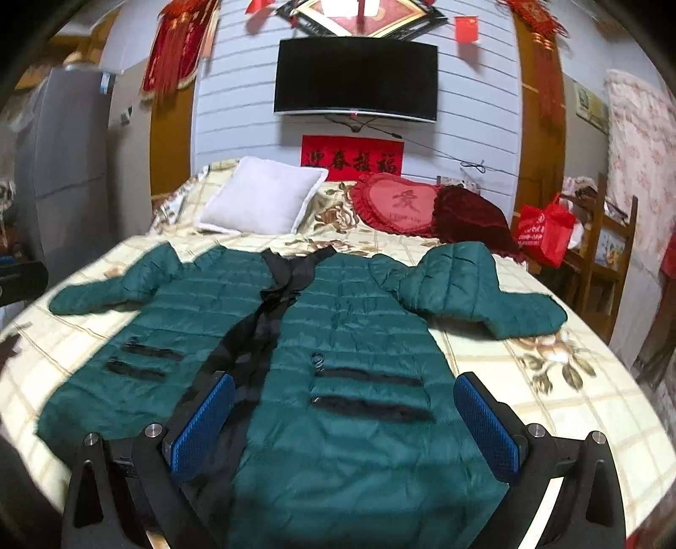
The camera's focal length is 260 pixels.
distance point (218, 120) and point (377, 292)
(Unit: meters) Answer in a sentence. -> Between point (218, 120) and point (377, 292), the distance is 1.358 m.
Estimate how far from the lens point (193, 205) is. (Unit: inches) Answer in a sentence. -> The range from the camera to point (193, 205) is 38.6 in.
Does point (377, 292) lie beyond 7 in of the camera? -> Yes
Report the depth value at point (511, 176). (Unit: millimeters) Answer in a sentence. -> Point (511, 176) lies at roughly 1077 mm from the camera.
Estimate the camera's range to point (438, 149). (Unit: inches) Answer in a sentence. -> The range from the camera to point (438, 149) is 42.7 in.
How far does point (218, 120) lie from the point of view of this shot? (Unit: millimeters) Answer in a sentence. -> Point (218, 120) has a depth from the camera of 1064 mm.
